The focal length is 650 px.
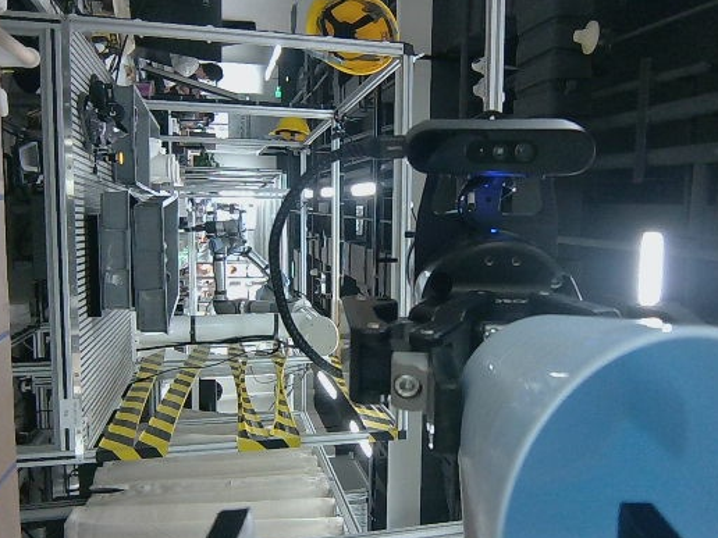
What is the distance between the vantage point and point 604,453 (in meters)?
0.170

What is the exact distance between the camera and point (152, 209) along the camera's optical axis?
203.2 centimetres

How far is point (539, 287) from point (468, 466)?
13.9 centimetres

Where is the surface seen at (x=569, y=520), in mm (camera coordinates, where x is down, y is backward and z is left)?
(67, -167, -56)

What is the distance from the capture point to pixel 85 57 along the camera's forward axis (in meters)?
1.909

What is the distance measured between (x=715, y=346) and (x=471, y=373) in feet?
0.245

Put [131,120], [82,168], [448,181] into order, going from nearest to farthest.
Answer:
[448,181]
[82,168]
[131,120]

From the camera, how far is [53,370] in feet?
5.693

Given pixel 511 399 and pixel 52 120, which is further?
pixel 52 120

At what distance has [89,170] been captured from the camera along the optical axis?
1917 mm

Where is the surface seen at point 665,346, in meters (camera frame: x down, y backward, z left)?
(0.018, -0.143, -0.070)

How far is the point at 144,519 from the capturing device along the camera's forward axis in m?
2.762

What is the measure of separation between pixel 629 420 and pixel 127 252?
194.6cm

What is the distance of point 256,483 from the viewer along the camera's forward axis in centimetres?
309.5

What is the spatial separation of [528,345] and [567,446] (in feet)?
0.096

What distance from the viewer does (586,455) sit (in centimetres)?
17.1

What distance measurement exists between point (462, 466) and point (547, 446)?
24 millimetres

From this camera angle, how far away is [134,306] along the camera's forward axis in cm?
203.4

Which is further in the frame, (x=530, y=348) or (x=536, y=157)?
(x=536, y=157)

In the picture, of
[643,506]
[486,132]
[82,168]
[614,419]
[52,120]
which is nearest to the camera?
[643,506]

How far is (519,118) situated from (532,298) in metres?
0.087

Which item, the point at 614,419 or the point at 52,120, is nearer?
the point at 614,419

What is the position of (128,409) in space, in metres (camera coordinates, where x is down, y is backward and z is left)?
(0.469, -2.167, 0.767)
